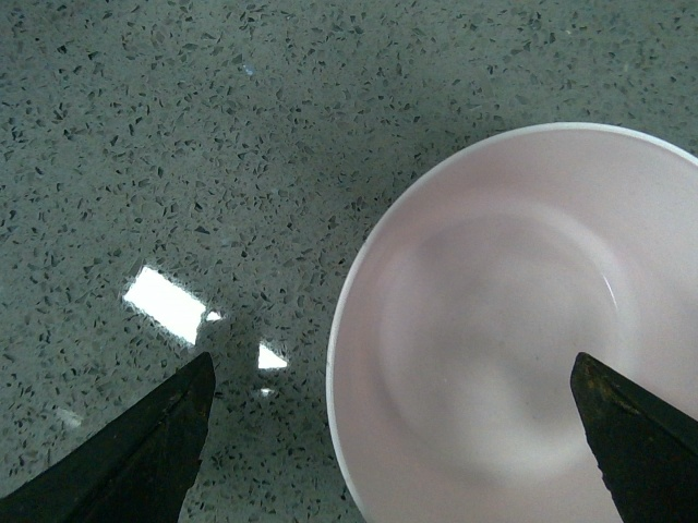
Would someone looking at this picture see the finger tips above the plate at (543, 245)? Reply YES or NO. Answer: NO.
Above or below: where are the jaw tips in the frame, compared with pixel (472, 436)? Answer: Above.
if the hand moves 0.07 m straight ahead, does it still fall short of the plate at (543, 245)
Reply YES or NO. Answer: NO.
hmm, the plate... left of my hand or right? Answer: Right.
